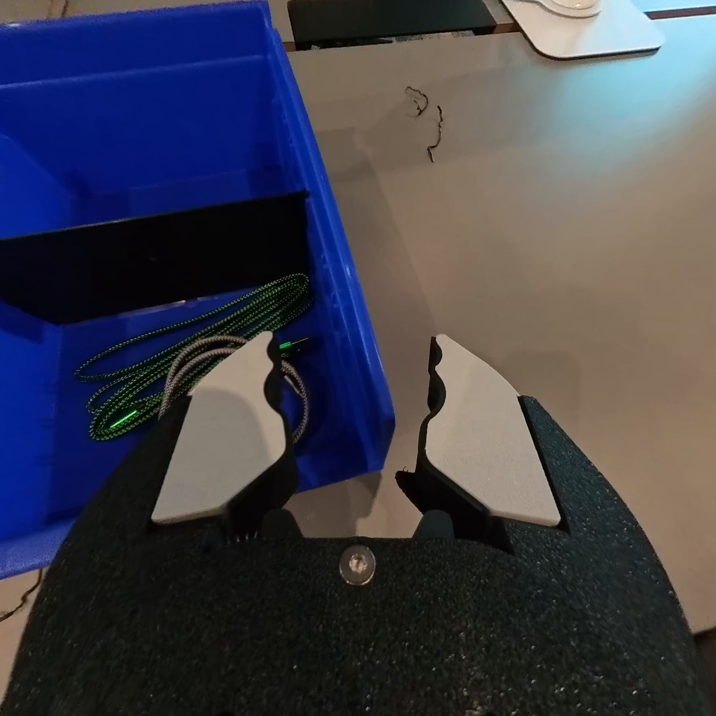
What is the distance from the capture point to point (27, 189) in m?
0.220

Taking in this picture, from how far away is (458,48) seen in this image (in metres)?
0.359

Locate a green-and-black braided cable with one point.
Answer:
(194, 333)

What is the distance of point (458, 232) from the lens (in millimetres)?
260

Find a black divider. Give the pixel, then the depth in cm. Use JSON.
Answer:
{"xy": [155, 251], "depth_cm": 17.9}

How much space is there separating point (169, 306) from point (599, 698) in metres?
0.265

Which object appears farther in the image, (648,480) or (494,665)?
(648,480)

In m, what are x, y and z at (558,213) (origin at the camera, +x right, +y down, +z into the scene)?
(0.180, -0.129, 0.270)

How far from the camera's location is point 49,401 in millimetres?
195

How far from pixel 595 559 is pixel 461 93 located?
431 mm

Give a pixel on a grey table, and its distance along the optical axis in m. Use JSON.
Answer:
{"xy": [542, 240], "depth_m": 0.259}

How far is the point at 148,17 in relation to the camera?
187 millimetres

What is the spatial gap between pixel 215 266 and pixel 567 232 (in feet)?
0.948

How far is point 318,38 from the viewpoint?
35.9 cm

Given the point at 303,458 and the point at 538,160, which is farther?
the point at 538,160

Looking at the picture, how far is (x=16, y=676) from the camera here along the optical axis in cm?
4.1

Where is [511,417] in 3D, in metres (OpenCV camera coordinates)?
(0.042, 0.016, 0.082)

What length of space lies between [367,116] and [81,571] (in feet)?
1.288

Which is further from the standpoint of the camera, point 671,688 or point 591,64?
point 591,64

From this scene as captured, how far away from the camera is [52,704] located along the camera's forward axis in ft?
0.125

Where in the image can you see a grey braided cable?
(201, 356)
